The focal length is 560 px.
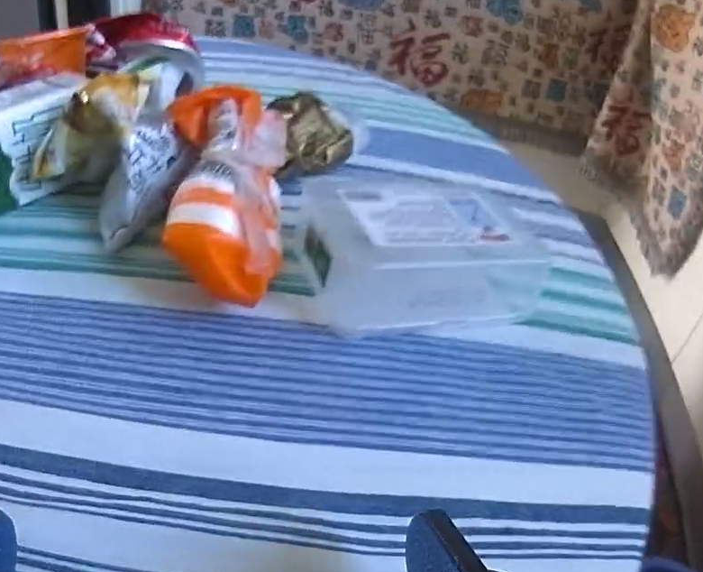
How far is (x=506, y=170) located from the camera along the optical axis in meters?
0.333

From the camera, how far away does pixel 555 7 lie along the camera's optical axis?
2.895 feet

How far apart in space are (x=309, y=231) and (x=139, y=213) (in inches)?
2.50

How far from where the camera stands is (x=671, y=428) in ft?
2.548

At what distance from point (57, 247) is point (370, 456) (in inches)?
5.62

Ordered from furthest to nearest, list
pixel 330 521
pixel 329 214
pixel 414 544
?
1. pixel 329 214
2. pixel 330 521
3. pixel 414 544

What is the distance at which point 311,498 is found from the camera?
134mm

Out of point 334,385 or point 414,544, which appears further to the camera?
point 334,385

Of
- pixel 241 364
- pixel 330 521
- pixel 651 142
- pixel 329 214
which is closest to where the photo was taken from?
pixel 330 521

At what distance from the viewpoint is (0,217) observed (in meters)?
0.203

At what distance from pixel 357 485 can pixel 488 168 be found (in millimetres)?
240

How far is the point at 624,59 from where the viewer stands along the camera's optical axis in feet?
2.869

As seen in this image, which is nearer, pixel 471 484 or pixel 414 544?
pixel 414 544

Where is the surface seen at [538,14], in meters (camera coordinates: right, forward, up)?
(0.368, 0.896, 0.494)

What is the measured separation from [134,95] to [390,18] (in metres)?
0.856

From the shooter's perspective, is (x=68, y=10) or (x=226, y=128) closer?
(x=226, y=128)

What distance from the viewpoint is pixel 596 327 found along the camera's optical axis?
0.223 metres

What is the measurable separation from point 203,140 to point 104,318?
0.260 feet

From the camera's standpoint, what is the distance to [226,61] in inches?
16.51

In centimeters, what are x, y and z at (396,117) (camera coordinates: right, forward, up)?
(3.4, 36.9, 11.4)

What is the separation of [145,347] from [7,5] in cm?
108.5

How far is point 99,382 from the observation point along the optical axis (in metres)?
0.148

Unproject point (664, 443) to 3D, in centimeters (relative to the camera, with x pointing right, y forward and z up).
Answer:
(53.5, 79.0, -22.7)
